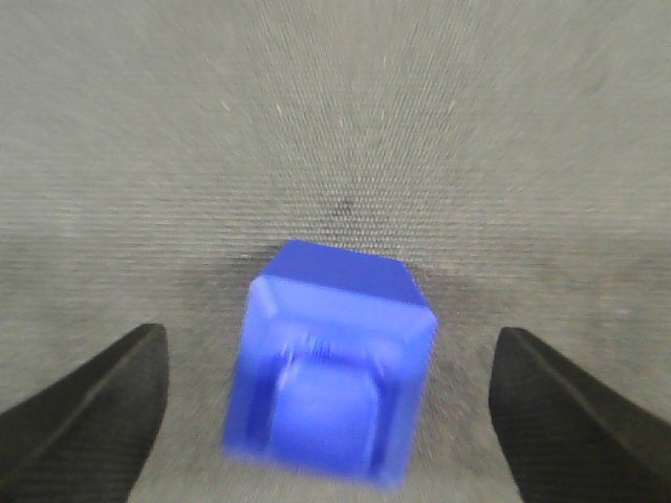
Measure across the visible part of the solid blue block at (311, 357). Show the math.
Real size ≈ 4.6 cm
Edge pixels: (240, 343), (423, 379)
Size in the image = √((423 − 240)² + (379 − 343)²) = 187 px
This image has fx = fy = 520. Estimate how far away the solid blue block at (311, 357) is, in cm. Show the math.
Distance = focal length × real size / size in the image = 520 × 4.6 / 187 = 12.8 cm
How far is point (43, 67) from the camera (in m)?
0.201
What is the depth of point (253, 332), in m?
0.130
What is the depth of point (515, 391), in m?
0.107
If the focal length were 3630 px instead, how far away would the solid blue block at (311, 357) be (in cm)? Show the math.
Distance = focal length × real size / size in the image = 3630 × 4.6 / 187 = 89.3 cm
